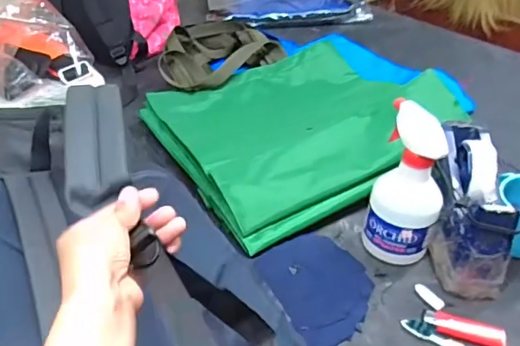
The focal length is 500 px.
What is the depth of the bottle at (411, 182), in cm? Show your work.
Opposite edges: (429, 112), (390, 263)
Real size ≈ 18.2 cm
Apparent size = √((429 − 390)² + (263 − 112)²) = 156 px
Depth = focal length × real size ÷ apparent size = 500 × 18.2 ÷ 156 = 58.3 cm
